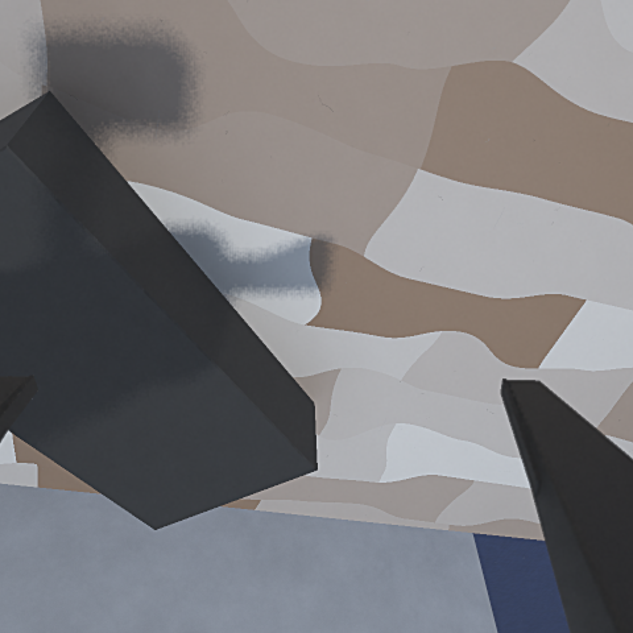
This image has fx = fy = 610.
For the spot at pixel <231, 393>, give the up-or-down offset from the gripper's boresight in the wrist image.
104 mm down

Tool tip moves 59 mm along its heading. Still short of the box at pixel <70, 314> afterwards? Yes or no?
yes

Work out how much the end effector should move sideways and vertically to point at the spot at pixel <244, 478>.
46 mm to the left, then 174 mm down

